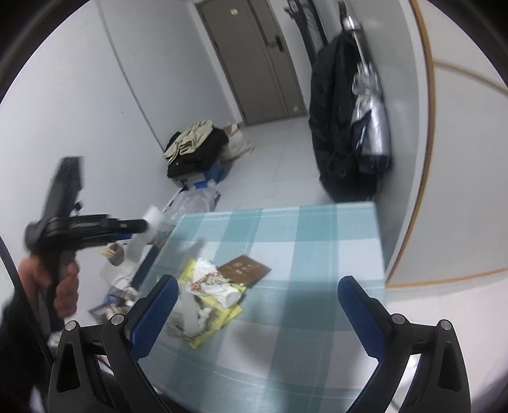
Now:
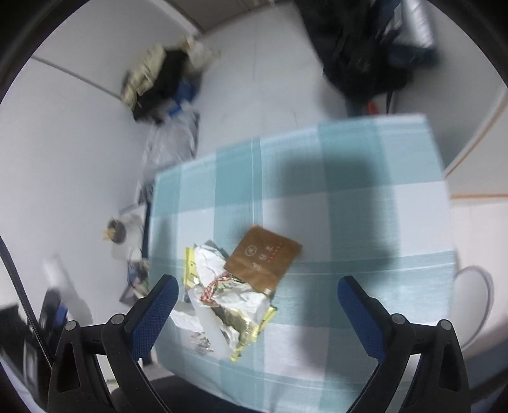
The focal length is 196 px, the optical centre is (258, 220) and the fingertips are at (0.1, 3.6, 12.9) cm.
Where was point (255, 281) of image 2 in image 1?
[235, 278]
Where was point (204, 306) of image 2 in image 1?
[192, 291]
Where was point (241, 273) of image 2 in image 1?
[226, 273]
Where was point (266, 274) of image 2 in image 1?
[244, 276]
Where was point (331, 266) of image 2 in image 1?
[288, 283]
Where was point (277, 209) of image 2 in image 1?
[261, 248]
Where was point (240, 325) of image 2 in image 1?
[211, 313]
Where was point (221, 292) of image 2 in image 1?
[209, 281]
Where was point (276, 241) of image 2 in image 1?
[255, 263]
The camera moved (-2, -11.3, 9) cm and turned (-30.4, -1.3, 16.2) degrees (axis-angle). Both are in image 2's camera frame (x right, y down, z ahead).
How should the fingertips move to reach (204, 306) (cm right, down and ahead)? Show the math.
Match in image 1: (192, 291)
Lens distortion: significant, but it mostly cancels in the depth
Corrected for the turn = (192, 291) rotated by (30.4, 1.3, -16.2) degrees = (208, 199)
Shift in y = 199 − 306 = -107 px
Pixels from centre = 199 − 220 = -21 px
Depth = (focal length × move down − pixels from centre × move ahead) ÷ shift = (196 × (-11.3) − (-21) × 9) ÷ (-107) = (-2214.8 − (-189)) ÷ (-107) = -2025.8 ÷ (-107) = 18.9 cm
Right of the camera ≈ -5.7 cm
Down from the camera ≈ 9.2 cm
From the fingertips = (right, down, depth) − fingertips = (-5.7, 9.2, 18.9) − (0.1, 3.6, 12.9) = (-5.8, 5.6, 6.0) cm
Between the fingers? no
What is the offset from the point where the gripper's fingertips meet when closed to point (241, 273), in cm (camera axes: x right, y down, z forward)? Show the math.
Match in image 1: (226, 273)
Lens distortion: small
Corrected for the turn = (226, 273) rotated by (30.4, 1.3, -16.2) degrees = (232, 174)
Shift in y = 174 − 273 = -99 px
Pixels from centre = 174 − 220 = -46 px
Depth = (focal length × move down − pixels from centre × move ahead) ÷ shift = (196 × (-11.3) − (-46) × 9) ÷ (-99) = (-2214.8 − (-414)) ÷ (-99) = -1800.8 ÷ (-99) = 18.2 cm
Right of the camera ≈ -1.7 cm
Down from the camera ≈ 5.1 cm
From the fingertips = (right, down, depth) − fingertips = (-1.7, 5.1, 18.2) − (0.1, 3.6, 12.9) = (-1.8, 1.5, 5.3) cm
Between the fingers? no
